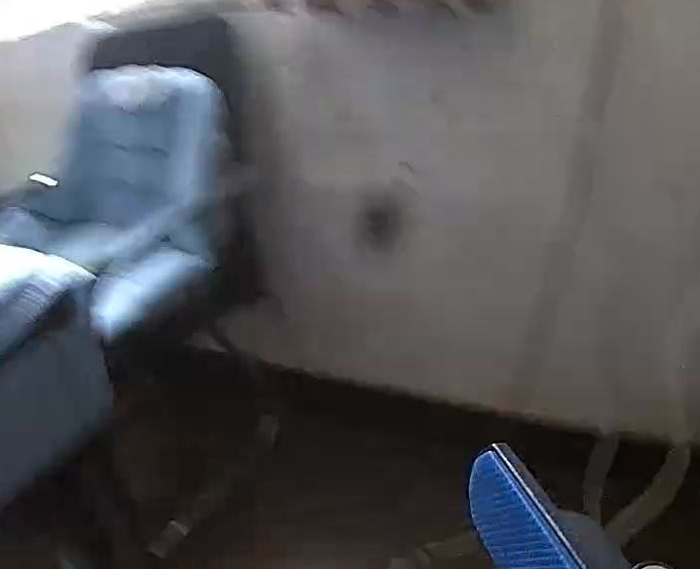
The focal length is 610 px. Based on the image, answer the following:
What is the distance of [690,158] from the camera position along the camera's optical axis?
83.2 centimetres

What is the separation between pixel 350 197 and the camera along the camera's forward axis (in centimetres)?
111.6

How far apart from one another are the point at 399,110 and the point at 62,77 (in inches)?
31.66

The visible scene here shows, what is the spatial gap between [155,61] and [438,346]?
77.5cm

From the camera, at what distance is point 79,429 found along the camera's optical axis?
386 millimetres

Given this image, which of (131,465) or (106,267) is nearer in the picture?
(106,267)

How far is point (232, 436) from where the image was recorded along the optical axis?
134.4 centimetres

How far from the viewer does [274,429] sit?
1.364 metres

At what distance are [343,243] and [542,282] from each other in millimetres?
383

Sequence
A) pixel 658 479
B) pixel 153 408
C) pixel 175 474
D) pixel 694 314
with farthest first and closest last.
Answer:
pixel 153 408
pixel 175 474
pixel 658 479
pixel 694 314

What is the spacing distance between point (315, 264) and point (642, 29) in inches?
29.63

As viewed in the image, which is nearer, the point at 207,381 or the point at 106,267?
the point at 106,267

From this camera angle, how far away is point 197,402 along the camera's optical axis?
4.794 feet

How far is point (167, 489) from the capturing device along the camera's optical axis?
1.197m

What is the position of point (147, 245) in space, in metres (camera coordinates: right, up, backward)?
(-0.286, 0.056, -0.831)

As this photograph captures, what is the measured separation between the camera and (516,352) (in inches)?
43.89

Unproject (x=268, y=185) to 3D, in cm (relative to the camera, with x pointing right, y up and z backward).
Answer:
(-15.8, 19.3, -117.7)

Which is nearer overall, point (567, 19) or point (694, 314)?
point (567, 19)

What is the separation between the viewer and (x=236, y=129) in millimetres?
1045

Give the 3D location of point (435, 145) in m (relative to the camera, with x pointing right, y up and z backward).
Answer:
(0.149, 0.231, -1.006)

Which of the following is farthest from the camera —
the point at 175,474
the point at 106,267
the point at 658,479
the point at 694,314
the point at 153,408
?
the point at 153,408

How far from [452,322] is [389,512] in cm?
38.3

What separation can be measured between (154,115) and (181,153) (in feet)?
0.335
